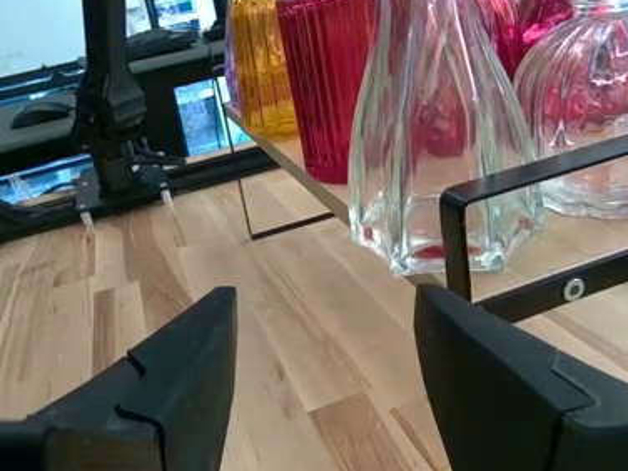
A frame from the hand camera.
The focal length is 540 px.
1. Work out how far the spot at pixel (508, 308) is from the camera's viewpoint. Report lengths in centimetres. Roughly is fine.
Roughly 16 centimetres.
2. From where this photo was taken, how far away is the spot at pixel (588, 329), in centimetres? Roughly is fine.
Depth: 37 centimetres.
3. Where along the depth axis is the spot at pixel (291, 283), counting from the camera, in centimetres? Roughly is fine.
The spot at pixel (291, 283) sits about 48 centimetres away.
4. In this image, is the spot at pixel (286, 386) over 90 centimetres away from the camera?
no
